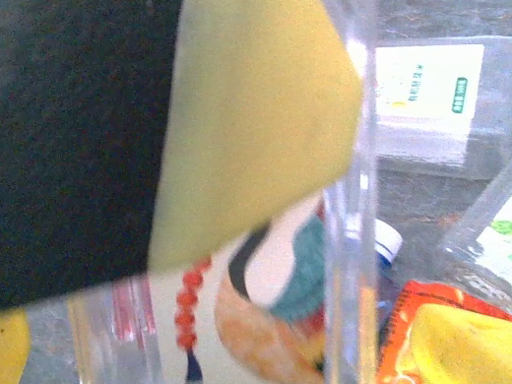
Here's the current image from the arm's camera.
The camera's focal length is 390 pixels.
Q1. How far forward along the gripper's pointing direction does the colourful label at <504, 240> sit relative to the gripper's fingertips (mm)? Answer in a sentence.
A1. To be level with the colourful label at <504, 240>, the gripper must still advance 84 mm.

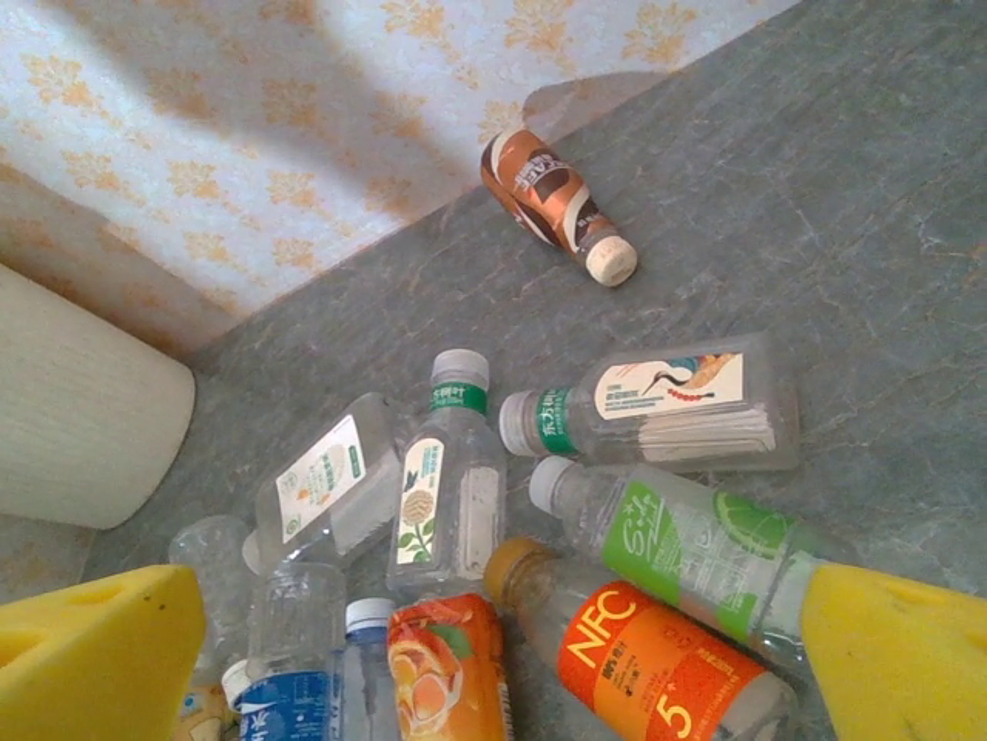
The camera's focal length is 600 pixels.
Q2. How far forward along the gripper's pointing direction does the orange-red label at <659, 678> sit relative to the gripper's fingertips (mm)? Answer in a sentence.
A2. To be level with the orange-red label at <659, 678>, the gripper must still advance 94 mm.

